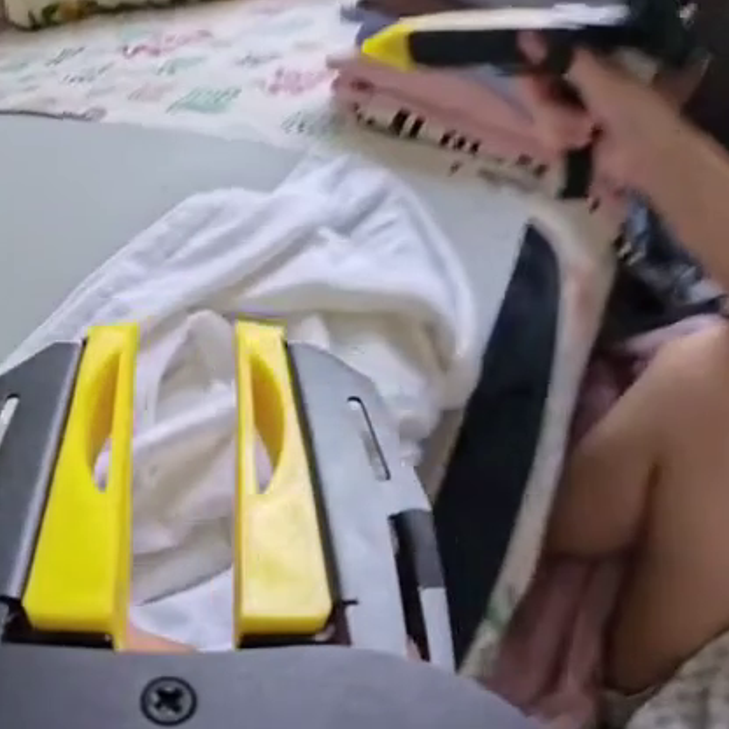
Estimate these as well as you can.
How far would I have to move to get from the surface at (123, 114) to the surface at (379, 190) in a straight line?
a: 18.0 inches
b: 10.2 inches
a

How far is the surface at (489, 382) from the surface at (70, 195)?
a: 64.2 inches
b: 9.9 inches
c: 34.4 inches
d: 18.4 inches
d

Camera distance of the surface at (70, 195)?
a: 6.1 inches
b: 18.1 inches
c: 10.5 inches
b

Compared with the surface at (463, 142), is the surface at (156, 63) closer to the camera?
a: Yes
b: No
b

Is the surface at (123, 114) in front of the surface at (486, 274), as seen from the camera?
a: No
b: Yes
a

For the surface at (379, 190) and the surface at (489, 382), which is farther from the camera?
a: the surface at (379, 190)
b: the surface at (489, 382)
a

